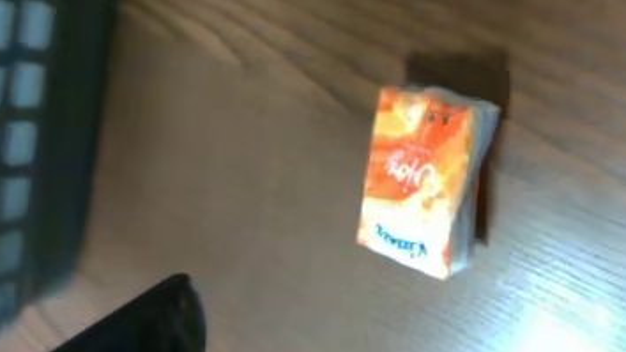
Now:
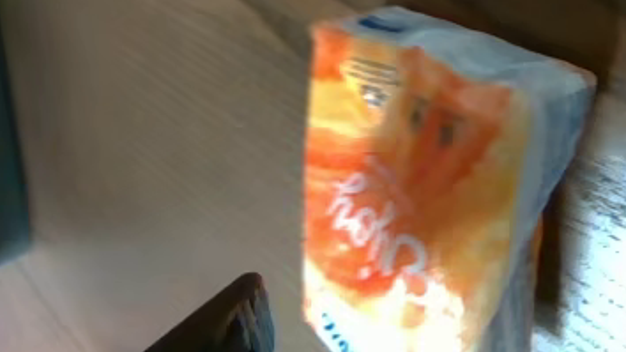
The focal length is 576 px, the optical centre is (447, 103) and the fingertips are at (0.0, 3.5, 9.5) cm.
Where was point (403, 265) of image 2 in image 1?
[425, 178]
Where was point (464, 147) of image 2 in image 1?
[451, 127]
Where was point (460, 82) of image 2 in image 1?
[448, 104]
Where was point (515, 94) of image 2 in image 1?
[470, 106]
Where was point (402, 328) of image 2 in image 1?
[422, 209]
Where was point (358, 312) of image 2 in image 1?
[399, 210]
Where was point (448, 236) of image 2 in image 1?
[444, 163]
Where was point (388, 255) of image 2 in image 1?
[416, 177]
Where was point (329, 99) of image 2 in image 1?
[386, 120]
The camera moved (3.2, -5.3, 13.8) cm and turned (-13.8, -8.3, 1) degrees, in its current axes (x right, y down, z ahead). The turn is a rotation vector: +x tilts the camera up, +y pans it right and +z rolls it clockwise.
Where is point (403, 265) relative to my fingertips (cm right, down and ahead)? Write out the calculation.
Match in image 1: (425, 178)
Lens distortion: small
Corrected for the turn = (425, 178) rotated by (13.8, 8.3, -1) degrees = (509, 38)
Parallax in y = 38 - 265 = -227 px
Pixels from centre = 38 - 103 = -65 px
Depth = (focal length * move down - pixels from centre * move ahead) / parallax = (576 * (-5.3) - (-65) * 13.8) / (-227) = (-3052.8 - (-897)) / (-227) = -2155.8 / (-227) = 9.5 cm
Right of the camera = (x - centre x) * depth / focal length = (403 - 447) * 9.5 / 576 = -0.7 cm
Down from the camera = (y - centre y) * depth / focal length = (265 - 103) * 9.5 / 576 = 2.7 cm
From the fingertips = (right, down, depth) - fingertips = (-0.7, 2.7, 9.5) - (0.0, 3.5, 9.5) = (-0.7, -0.8, 0.0) cm
Between the fingers? yes
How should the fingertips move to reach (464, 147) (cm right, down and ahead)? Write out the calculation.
Match in image 1: (451, 127)
Lens distortion: small
Corrected for the turn = (451, 127) rotated by (13.8, 8.3, -1) degrees = (536, -15)
Parallax in y = -15 - 147 = -162 px
Pixels from centre = -15 - 103 = -118 px
Depth = (focal length * move down - pixels from centre * move ahead) / parallax = (576 * (-5.3) - (-118) * 13.8) / (-162) = (-3052.8 - (-1628.4)) / (-162) = -1424.4 / (-162) = 8.8 cm
Right of the camera = (x - centre x) * depth / focal length = (464 - 447) * 8.8 / 576 = 0.3 cm
Down from the camera = (y - centre y) * depth / focal length = (147 - 103) * 8.8 / 576 = 0.7 cm
From the fingertips = (right, down, depth) - fingertips = (0.3, 0.7, 8.8) - (0.0, 3.5, 9.5) = (0.3, -2.8, -0.7) cm
Between the fingers? no
